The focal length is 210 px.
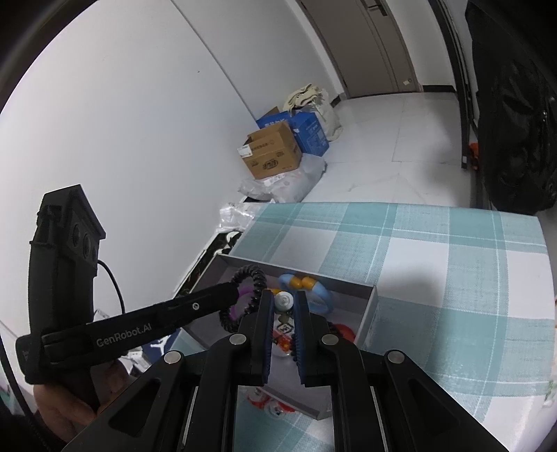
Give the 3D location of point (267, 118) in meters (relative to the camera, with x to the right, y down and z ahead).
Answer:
(-0.101, -0.734, 1.132)

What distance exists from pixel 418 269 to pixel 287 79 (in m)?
1.73

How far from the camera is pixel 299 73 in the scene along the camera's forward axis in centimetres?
142.7

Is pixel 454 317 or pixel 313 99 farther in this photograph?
pixel 313 99

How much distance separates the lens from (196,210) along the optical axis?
0.99m

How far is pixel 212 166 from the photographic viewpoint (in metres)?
1.01

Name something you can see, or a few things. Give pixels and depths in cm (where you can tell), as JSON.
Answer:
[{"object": "blue ring", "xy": [320, 296]}, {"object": "box", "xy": [369, 313], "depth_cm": 12.9}, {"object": "small white round charm", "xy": [283, 301], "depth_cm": 11.8}, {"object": "black tie", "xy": [249, 275]}]

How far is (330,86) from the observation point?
182.5 cm

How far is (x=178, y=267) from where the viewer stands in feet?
3.14

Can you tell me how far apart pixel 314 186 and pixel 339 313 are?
0.98 m

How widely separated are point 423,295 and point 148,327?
0.701 ft

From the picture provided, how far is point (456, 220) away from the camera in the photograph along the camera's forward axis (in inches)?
7.42

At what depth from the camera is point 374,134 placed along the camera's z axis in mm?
1214

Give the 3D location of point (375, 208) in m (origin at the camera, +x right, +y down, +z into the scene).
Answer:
(0.120, -0.043, 0.263)

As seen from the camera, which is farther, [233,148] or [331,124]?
[331,124]

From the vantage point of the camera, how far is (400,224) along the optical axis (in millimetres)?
229

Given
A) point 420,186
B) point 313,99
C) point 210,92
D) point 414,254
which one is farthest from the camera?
point 313,99

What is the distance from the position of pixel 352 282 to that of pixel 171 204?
3.129 feet
